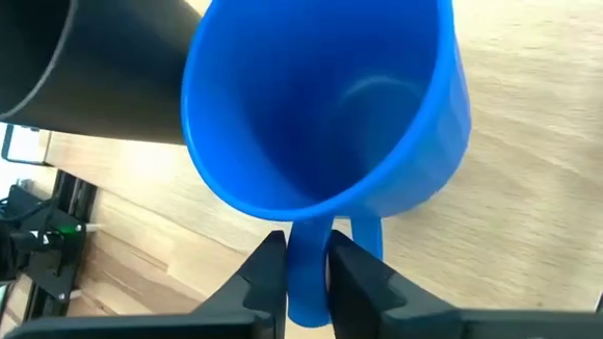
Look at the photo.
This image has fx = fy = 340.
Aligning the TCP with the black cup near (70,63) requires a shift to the left.
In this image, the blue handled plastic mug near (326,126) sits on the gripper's right.
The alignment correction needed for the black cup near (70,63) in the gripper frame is 2.8 inches left and 2.2 inches up.
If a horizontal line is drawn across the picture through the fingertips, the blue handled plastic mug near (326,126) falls above it.
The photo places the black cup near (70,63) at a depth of 3.8 inches.
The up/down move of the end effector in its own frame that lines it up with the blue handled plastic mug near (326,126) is 1.1 inches up.
